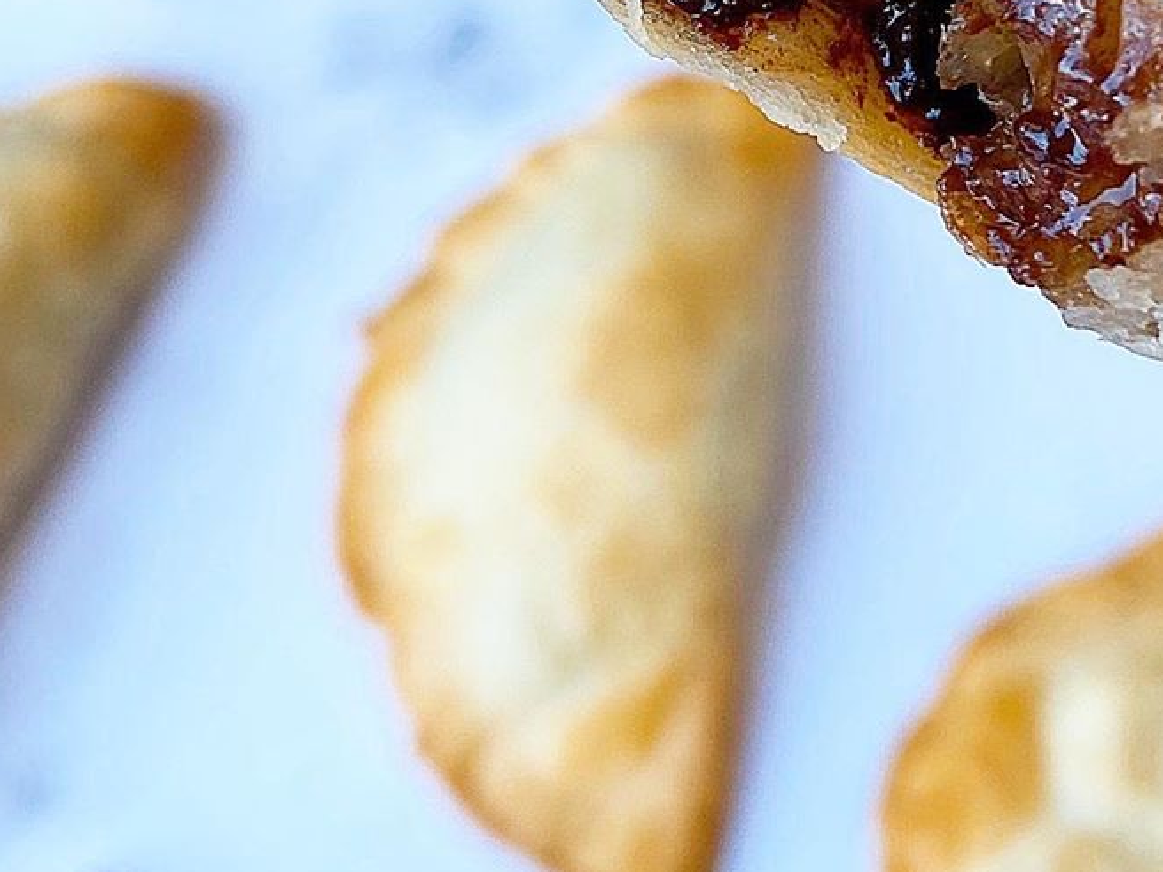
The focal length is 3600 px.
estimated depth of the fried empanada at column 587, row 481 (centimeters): 38.4
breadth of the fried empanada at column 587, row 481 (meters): 0.045
